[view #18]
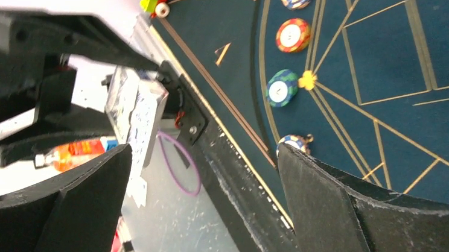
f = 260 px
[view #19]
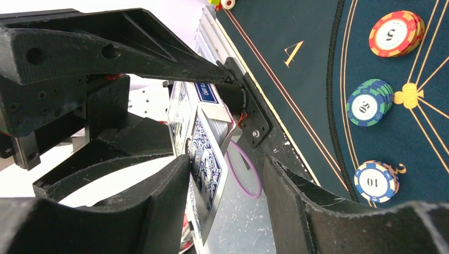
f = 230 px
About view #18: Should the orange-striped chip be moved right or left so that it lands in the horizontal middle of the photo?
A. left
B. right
A
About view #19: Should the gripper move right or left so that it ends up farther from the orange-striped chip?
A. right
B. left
B
